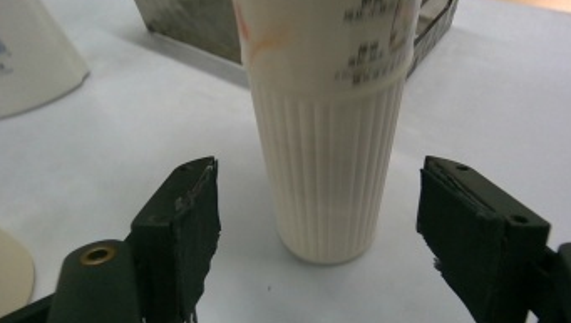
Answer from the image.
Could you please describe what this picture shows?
A pale, ribbed container with printed text stands on a white surface between two black gripper jaws, with a box-like object behind it and other pale objects at the left.
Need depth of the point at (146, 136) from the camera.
Approximately 26.6 centimeters
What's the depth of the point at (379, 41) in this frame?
Approximately 10.1 centimeters
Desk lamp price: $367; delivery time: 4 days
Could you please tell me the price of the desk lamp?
$367
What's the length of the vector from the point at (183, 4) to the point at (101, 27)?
Approximately 13.8 centimeters
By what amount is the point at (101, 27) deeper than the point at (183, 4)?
Approximately 8.3 centimeters
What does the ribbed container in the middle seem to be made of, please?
It looks like plastic
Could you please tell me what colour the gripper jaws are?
Black
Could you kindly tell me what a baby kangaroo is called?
A baby kangaroo is called a joey.
